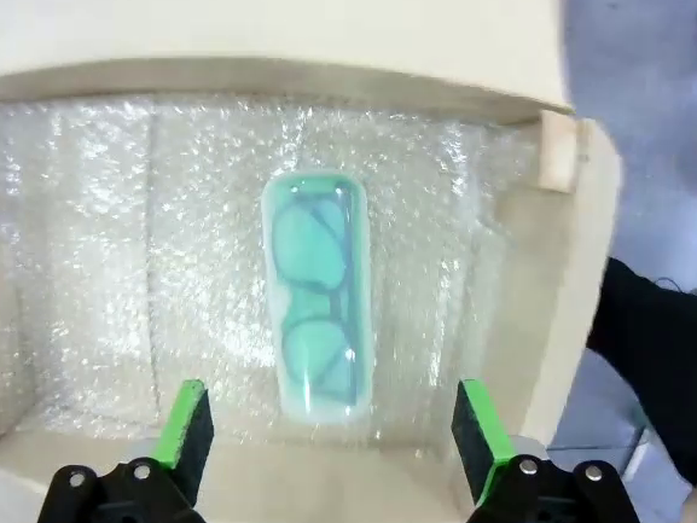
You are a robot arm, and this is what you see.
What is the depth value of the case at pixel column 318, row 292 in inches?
Roughly 10.2 in
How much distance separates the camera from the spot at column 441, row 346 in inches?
Roughly 11.3 in
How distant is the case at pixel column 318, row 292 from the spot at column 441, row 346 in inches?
Roughly 3.7 in
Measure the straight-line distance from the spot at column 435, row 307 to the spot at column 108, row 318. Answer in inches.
Roughly 9.1 in
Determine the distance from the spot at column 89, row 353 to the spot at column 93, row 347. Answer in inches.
Roughly 0.3 in
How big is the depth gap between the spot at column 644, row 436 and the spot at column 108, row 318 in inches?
Roughly 44.4 in
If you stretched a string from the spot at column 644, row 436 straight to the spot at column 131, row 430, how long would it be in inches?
Roughly 74.1 in
